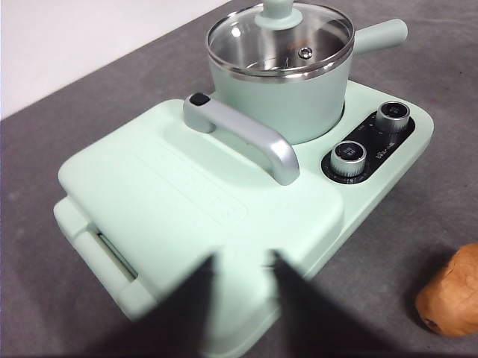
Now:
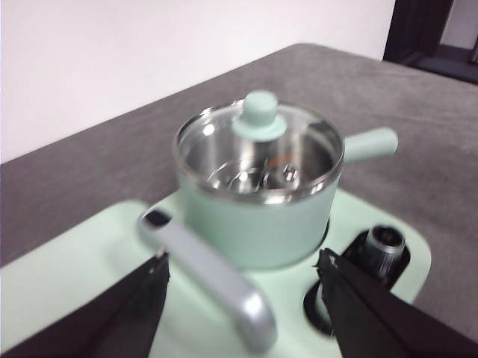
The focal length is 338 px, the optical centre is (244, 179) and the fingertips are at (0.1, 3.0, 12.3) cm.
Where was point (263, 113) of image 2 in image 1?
[280, 4]
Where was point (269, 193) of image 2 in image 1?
[290, 70]
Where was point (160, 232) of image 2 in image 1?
[204, 107]
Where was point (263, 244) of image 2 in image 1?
[288, 118]
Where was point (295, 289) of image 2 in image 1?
[315, 155]
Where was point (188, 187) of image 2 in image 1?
[223, 78]
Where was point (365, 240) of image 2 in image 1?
[375, 117]
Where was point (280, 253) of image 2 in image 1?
[304, 127]
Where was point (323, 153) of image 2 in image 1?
[336, 41]
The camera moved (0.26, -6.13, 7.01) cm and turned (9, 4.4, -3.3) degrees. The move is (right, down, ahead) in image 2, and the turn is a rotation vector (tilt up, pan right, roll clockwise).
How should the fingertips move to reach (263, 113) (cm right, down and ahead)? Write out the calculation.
Match in image 1: (280, 4)
Lens distortion: small
Corrected for the turn = (280, 4) rotated by (-9, -4.4, 3.3) degrees = (260, 69)
Disparity in y = 69 - 113 = -44 px
Pixels from centre = 69 - 179 = -110 px
Depth = (focal length · move down - pixels from centre · move ahead) / disparity = (338 · (-6.13) - (-110) · 7.01) / (-44) = (-2071.94 - (-771.1)) / (-44) = -1300.84 / (-44) = 29.6 cm
Right of the camera = (x - centre x) · depth / focal length = (263 - 244) · 29.6 / 338 = 1.7 cm
Down from the camera = (y - centre y) · depth / focal length = (113 - 179) · 29.6 / 338 = -5.8 cm
From the fingertips = (right, down, depth) - fingertips = (1.7, -5.8, 29.6) - (0.1, 3.0, 12.3) = (1.6, -8.8, 17.3) cm
Would the fingertips close on that exact spot? no
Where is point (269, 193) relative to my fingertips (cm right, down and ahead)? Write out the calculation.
Match in image 1: (290, 70)
Lens distortion: small
Corrected for the turn = (290, 70) rotated by (-9, -4.4, 3.3) degrees = (267, 129)
Disparity in y = 129 - 193 = -64 px
Pixels from centre = 129 - 179 = -50 px
Depth = (focal length · move down - pixels from centre · move ahead) / disparity = (338 · (-6.13) - (-50) · 7.01) / (-64) = (-2071.94 - (-350.5)) / (-64) = -1721.44 / (-64) = 26.9 cm
Right of the camera = (x - centre x) · depth / focal length = (269 - 244) · 26.9 / 338 = 2.0 cm
Down from the camera = (y - centre y) · depth / focal length = (193 - 179) · 26.9 / 338 = 1.1 cm
From the fingertips = (right, down, depth) - fingertips = (2.0, 1.1, 26.9) - (0.1, 3.0, 12.3) = (1.9, -1.9, 14.6) cm
Would the fingertips close on that exact spot? no
